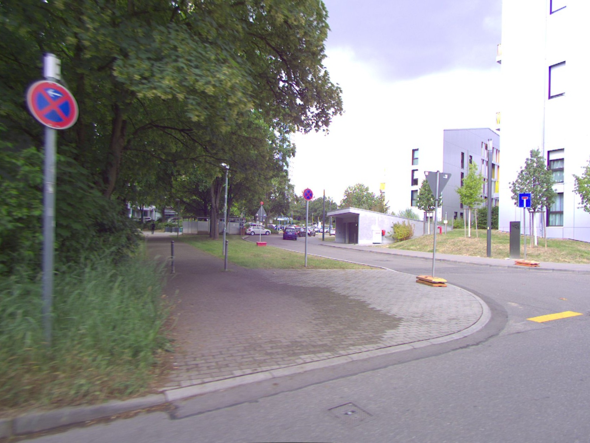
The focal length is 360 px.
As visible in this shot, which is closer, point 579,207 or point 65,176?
point 65,176

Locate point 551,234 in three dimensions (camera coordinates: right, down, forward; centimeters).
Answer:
(1731, 88, 2458)

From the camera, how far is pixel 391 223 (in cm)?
3378

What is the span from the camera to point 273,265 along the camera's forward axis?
1204cm

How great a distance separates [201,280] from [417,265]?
967cm

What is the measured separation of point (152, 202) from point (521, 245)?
63.2 ft

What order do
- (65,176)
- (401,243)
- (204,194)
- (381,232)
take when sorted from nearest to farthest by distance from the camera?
(65,176)
(401,243)
(381,232)
(204,194)

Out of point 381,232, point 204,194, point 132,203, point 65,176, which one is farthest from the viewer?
point 204,194

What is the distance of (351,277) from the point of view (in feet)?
33.7

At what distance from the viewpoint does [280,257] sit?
1561 cm

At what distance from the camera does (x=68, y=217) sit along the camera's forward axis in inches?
224

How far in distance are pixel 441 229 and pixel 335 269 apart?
886 inches

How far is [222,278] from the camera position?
31.0 feet

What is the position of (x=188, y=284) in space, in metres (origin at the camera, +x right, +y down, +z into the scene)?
(-2.45, 1.40, 8.37)

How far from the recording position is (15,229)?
4.61 meters

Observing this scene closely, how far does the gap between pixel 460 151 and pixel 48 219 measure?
5651 centimetres

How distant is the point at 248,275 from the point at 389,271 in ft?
16.5

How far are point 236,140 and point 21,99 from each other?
741 cm

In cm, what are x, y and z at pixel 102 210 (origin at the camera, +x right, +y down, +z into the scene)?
(-362, -20, 683)

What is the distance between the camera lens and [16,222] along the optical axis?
179 inches

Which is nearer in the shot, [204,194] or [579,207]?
[579,207]

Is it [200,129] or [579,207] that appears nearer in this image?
[200,129]

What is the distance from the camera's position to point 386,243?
2805 centimetres
